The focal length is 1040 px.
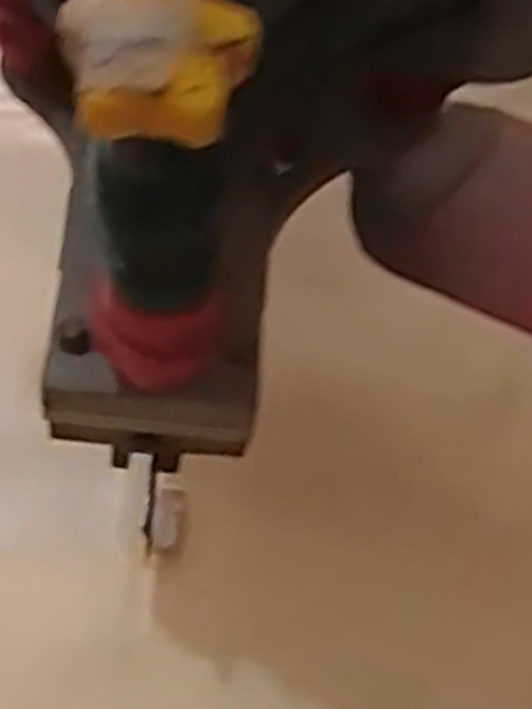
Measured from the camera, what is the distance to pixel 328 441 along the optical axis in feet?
1.450

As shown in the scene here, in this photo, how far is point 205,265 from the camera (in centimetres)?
27.5

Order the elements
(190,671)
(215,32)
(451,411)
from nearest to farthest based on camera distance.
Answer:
(215,32), (190,671), (451,411)

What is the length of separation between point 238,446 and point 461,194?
124 millimetres

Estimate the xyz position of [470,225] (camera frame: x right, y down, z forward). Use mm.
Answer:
(70, -44, 368)

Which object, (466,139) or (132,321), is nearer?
(132,321)

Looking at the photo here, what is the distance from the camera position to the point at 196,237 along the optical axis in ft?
0.886

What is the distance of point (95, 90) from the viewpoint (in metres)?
0.195

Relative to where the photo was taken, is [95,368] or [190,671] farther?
[190,671]

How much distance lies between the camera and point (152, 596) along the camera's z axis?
0.408 metres

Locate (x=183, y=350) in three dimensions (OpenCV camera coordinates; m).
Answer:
(-0.023, -0.001, 0.283)

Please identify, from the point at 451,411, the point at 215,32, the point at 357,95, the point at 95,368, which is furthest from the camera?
the point at 451,411

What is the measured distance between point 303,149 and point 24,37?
9.6 cm

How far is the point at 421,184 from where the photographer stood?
397 millimetres

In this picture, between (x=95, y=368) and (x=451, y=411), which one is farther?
(x=451, y=411)

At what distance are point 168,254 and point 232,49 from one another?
0.078 m

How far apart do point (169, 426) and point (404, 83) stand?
13.7 cm

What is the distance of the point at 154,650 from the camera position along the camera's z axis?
400mm

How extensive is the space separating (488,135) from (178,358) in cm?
17.2

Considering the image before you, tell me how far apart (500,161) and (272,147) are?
92mm

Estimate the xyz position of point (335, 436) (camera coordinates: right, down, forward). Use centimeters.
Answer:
(2.9, 3.5, 44.3)

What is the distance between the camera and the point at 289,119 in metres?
0.335

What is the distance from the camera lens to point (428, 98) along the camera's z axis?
0.367 m
